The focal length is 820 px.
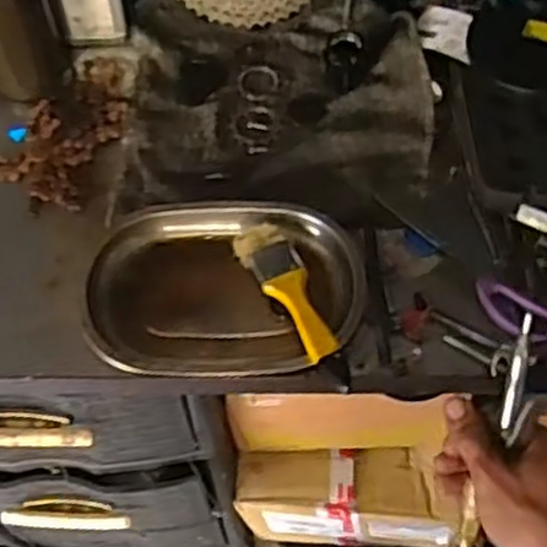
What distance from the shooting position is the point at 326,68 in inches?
29.91

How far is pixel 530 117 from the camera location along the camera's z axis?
0.676 metres

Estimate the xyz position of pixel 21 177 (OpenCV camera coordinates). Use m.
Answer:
(-0.225, -0.086, 0.727)

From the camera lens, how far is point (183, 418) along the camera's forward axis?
0.764 metres

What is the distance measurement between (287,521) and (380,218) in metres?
0.556

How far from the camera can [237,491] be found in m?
1.001

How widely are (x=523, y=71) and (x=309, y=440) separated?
51.2 centimetres

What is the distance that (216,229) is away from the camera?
68.3cm

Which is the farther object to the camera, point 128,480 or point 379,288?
point 128,480

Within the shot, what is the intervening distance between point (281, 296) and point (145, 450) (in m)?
0.266

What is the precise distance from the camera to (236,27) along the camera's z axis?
2.646ft

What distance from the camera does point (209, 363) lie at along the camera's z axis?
631 millimetres

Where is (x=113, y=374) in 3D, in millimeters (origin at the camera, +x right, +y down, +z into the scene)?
(-123, 77, 624)

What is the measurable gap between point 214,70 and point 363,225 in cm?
22.1

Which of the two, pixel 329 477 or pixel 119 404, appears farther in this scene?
pixel 329 477

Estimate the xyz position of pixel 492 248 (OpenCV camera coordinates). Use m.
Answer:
(0.179, -0.020, 0.677)

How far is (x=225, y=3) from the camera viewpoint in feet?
2.534

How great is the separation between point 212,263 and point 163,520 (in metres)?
0.418

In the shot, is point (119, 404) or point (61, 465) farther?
point (61, 465)

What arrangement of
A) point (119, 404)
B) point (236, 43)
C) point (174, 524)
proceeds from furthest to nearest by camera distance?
point (174, 524) > point (236, 43) > point (119, 404)

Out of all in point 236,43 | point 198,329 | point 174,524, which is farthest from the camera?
point 174,524

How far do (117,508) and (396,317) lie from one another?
0.415 m

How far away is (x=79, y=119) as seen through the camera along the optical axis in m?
0.755
